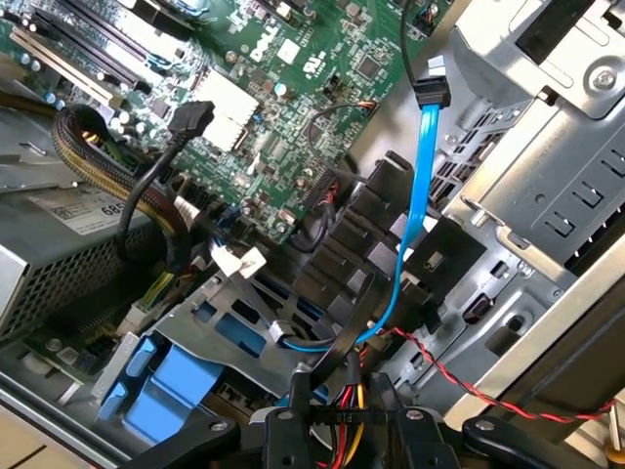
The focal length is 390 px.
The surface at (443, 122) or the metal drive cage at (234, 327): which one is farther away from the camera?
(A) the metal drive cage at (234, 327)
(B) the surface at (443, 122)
B
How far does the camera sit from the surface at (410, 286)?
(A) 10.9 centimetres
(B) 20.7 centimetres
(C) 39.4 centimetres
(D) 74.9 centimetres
B
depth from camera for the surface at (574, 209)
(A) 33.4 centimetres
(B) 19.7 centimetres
B
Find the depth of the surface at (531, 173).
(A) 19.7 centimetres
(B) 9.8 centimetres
A
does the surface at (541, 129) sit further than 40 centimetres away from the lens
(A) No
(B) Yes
A
